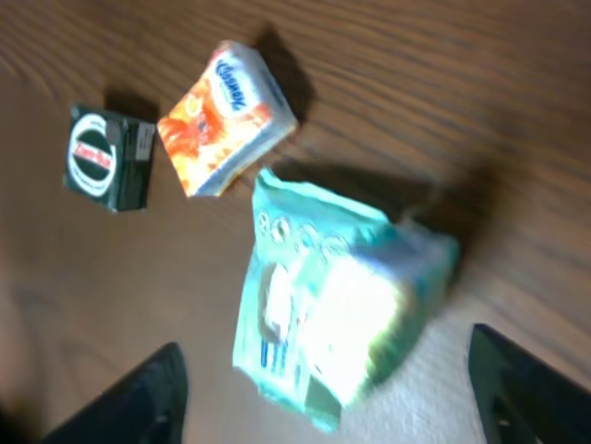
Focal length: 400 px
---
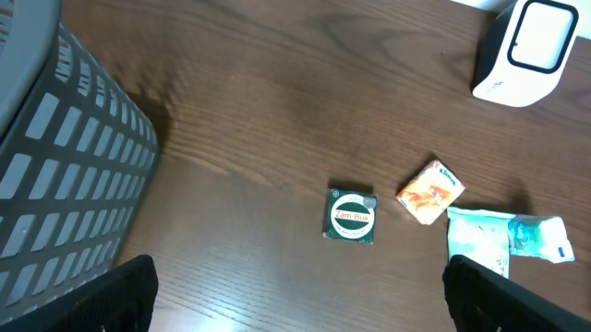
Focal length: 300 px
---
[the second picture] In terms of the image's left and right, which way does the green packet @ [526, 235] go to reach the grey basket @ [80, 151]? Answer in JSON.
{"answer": "left"}

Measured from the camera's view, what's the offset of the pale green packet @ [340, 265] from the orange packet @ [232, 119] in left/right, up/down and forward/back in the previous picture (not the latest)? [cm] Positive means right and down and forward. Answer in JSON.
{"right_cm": 5.0, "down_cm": 6.5, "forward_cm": -6.4}

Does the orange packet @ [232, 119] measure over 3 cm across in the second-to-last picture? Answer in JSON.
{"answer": true}

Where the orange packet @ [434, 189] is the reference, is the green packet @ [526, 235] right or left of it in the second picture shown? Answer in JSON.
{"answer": "right"}

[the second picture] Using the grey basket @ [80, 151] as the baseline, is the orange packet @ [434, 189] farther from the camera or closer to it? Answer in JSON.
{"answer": "farther"}

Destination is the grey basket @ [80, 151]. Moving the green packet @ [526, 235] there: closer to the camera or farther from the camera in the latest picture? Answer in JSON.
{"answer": "closer"}

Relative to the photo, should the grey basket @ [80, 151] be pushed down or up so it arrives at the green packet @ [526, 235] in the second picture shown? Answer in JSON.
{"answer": "down"}

